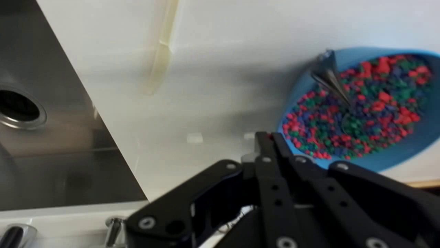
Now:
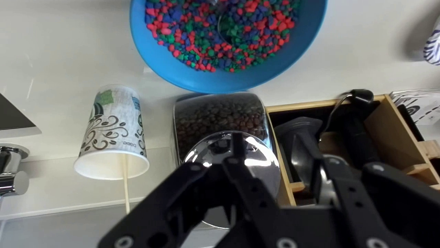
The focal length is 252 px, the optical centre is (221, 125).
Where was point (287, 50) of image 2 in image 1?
[410, 140]
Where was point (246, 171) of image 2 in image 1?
on the gripper
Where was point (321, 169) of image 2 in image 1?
on the gripper
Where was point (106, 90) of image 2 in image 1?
hidden
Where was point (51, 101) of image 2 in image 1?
[169, 180]
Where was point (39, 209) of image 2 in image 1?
out of view
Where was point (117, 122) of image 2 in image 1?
hidden
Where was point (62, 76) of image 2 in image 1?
[186, 161]
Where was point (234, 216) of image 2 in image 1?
on the gripper
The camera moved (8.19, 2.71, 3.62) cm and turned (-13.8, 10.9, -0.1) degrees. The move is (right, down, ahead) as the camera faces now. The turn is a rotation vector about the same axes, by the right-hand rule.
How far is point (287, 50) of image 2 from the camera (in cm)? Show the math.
Same point in image 1: (410, 140)
Lens distortion: small
Corrected for the turn = (410, 140) rotated by (13.8, -10.9, 0.1) degrees = (346, 81)
Shift in x = 346 - 287 = 59 px
Pixels from centre = 346 - 221 = 125 px
Depth = (focal length × move right - pixels from centre × move ahead) / shift = (252 × 8.19 - 125 × 3.62) / 59 = (2063.88 - 452.5) / 59 = 1611.38 / 59 = 27.3 cm
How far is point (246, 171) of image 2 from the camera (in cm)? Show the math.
Same point in image 1: it moves with the camera, so can't triangulate
Estimated depth ≈ 11.4 cm
